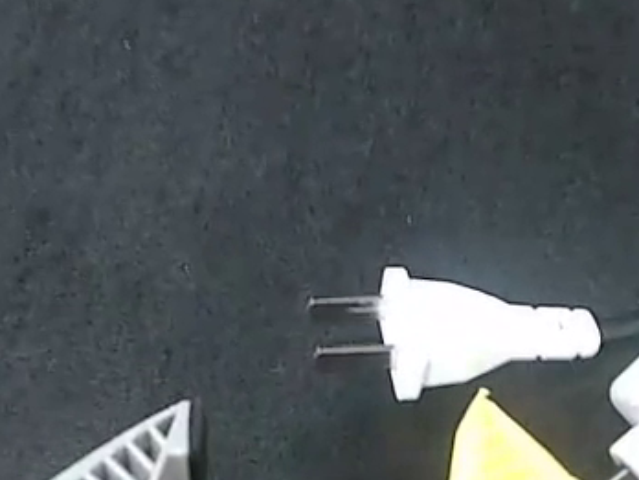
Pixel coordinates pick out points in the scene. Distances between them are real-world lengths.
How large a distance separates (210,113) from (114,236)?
1.34 inches

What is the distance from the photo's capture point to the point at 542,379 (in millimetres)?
163

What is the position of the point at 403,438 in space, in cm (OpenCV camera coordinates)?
(1.6, 3.8, 16.2)

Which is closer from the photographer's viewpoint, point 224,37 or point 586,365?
point 586,365

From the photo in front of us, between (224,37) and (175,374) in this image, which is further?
(224,37)

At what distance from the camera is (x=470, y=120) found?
179mm

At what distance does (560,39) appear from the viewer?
183mm

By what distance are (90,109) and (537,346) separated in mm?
107

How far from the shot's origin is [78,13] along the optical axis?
0.632ft

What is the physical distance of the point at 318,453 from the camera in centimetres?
16.2

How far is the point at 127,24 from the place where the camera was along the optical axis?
0.191 m

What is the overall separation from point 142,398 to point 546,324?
0.080m

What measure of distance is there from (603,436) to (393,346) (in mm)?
43

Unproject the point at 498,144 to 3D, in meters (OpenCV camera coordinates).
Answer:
(0.036, -0.019, 0.178)

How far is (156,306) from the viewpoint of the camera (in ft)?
0.564

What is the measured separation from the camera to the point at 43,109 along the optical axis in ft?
0.612

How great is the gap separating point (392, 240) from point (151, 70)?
6.6 centimetres

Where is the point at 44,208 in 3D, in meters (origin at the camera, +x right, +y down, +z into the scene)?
(-0.060, -0.007, 0.180)

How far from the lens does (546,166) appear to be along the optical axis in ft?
0.576

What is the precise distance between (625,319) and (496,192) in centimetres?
3.5

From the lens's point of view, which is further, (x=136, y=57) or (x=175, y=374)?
(x=136, y=57)
